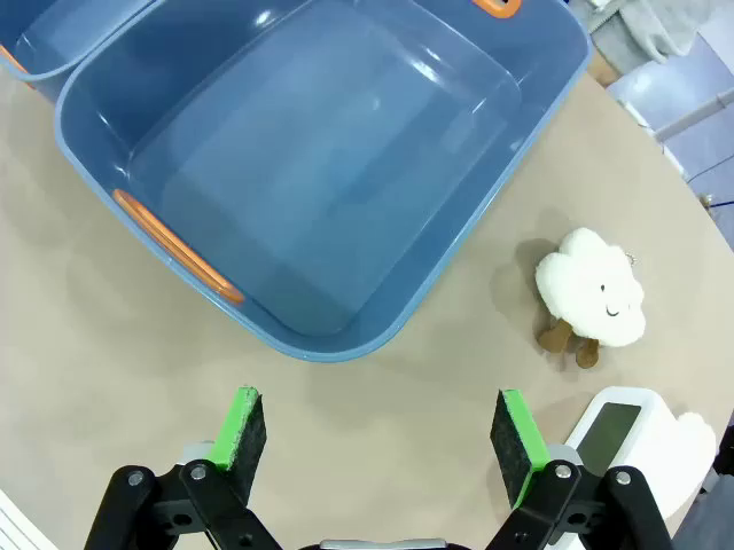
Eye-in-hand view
Comparing the surface at (388,75) and the surface at (149,162), the more distant object is the surface at (388,75).
Looking at the surface at (643,227) and the surface at (577,317), the camera sits closer to the surface at (577,317).
As for the surface at (248,41) and the surface at (51,387), the farther away is the surface at (248,41).
